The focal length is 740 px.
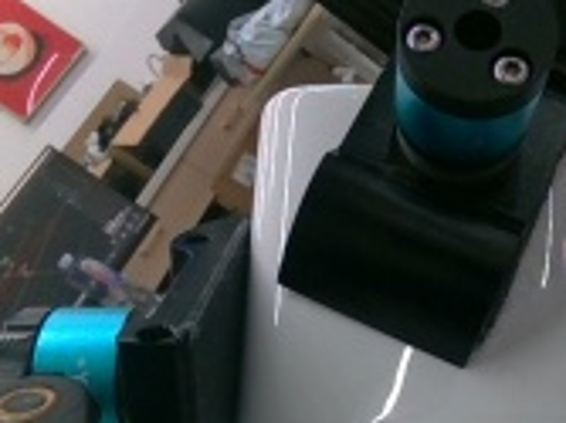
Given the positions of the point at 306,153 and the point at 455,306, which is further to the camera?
the point at 306,153

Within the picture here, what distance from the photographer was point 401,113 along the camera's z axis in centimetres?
7.5

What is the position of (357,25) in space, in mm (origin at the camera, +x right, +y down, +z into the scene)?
(146, -355, 1430)

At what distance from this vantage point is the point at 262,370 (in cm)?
8.7

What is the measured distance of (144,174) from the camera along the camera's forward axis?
9.215 feet

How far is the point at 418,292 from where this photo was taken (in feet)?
0.254

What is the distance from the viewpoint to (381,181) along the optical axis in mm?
78

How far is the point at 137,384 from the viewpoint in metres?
0.071

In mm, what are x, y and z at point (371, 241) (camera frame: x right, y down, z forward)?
(9, 3, 78)

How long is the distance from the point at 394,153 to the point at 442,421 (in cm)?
3.0

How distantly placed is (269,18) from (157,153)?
2.485 feet

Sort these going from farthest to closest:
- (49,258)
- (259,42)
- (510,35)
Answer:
1. (259,42)
2. (49,258)
3. (510,35)

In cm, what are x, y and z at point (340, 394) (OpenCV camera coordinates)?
(0.7, 2.1, 8.2)

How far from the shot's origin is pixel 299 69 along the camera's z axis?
103.91 inches

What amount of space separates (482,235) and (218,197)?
2.690 metres

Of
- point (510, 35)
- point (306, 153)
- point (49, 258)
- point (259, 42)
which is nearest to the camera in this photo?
point (510, 35)

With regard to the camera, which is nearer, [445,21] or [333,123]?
[445,21]

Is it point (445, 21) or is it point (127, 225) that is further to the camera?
point (127, 225)

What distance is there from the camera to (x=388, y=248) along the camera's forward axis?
7.7 cm

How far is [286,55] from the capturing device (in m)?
2.342

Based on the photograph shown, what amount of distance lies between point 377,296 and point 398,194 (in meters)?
0.011
